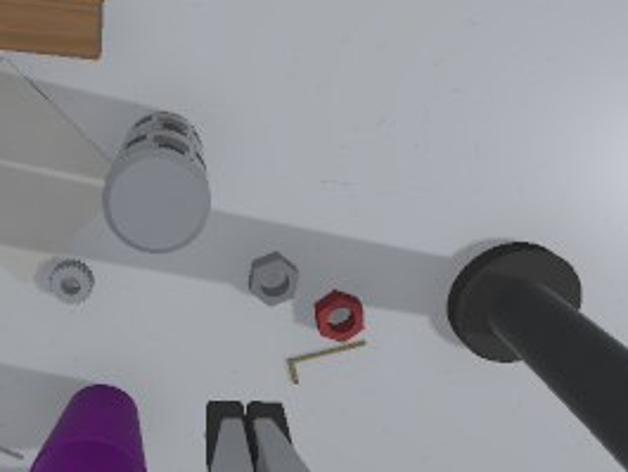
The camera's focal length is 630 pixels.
### What's the depth to the tile at pixel (13, 171), in m? Leave out the unit.
0.400

### Seen from the camera, which is farther off, the can at pixel (157, 186) or the nut at pixel (278, 290)?
nut

### Along the viewing direction, how far away is point (321, 428), in m? Leave out the unit.
0.516

### Measure the can at pixel (157, 186) to the block at pixel (22, 17), straight line. Measure in m. Leave out the unit.
0.153

### Looking at this photo, would you say the gear at pixel (65, 288) is nearer to the camera than the block at pixel (22, 17)? Answer yes or no.
No.

